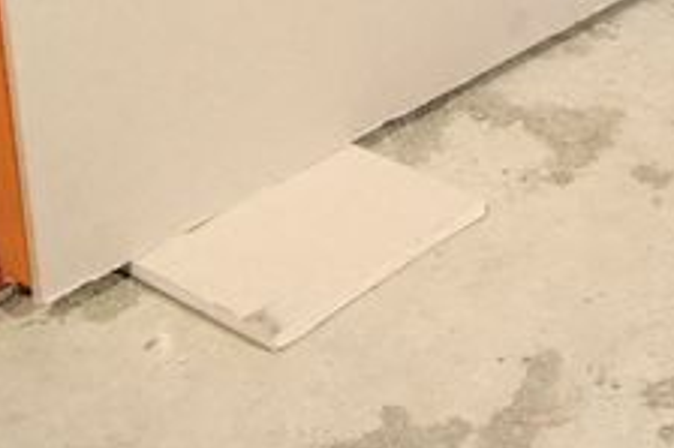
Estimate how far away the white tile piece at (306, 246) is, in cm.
106.2
